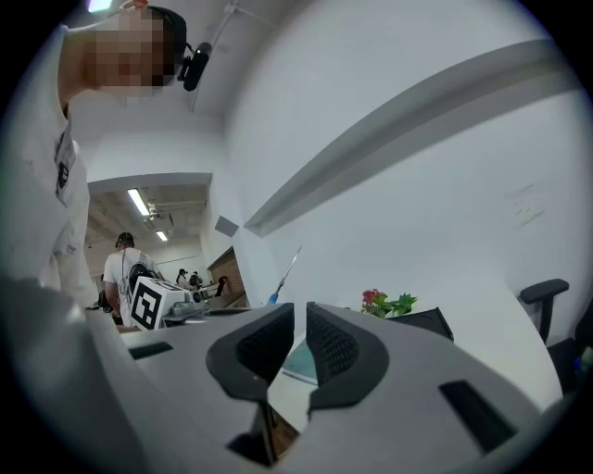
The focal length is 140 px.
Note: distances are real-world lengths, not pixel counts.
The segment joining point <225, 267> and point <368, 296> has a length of two hundred eighty-six centimetres.
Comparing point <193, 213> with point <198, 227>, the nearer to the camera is point <193, 213>.
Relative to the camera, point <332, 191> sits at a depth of sixty-seven centimetres.
